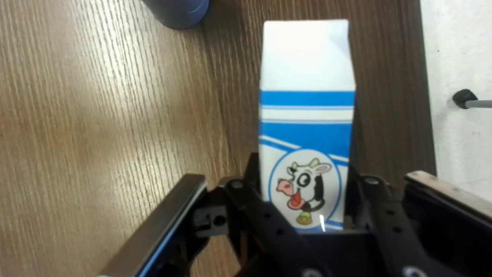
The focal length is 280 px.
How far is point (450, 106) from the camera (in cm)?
95.1
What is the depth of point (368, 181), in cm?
12.9
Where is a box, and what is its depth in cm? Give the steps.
Location: (306, 82)
Edge pixels: (259, 124), (351, 126)
Span in pixels = √((351 - 259)² + (126 - 124)²) = 92 px
True span ≈ 4.1 cm
Depth = focal length × true span / span in pixels = 280 × 4.1 / 92 = 12.5 cm
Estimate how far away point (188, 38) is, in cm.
20.5
